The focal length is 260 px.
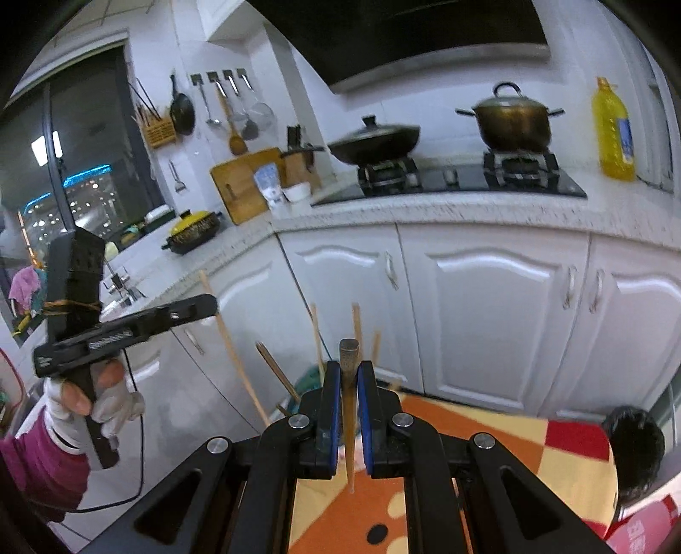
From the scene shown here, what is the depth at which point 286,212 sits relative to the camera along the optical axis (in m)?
0.863

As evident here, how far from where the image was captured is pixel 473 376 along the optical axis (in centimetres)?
72.4

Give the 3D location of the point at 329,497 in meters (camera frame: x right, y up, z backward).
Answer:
(-0.020, -0.292, -0.313)

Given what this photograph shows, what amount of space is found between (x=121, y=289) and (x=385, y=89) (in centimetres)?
131.0

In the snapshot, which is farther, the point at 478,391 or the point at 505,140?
the point at 478,391

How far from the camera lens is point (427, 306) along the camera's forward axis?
67.7cm

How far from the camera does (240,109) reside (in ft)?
2.862

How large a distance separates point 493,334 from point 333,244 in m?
0.506

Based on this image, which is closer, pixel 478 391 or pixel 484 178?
pixel 484 178

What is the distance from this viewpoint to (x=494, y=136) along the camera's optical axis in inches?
19.56

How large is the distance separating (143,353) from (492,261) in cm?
89.3

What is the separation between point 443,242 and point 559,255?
263 millimetres

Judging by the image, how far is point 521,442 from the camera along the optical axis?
0.283 meters

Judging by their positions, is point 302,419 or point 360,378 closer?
point 302,419

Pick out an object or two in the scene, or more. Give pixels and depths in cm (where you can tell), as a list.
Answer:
- patterned orange table [490,431]
- darker chopstick [350,409]: 11.8 cm

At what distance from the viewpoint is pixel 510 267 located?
1.550 ft

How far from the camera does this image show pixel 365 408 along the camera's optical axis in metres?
0.088

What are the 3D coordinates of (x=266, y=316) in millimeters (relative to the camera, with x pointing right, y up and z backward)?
(-265, -47, -880)
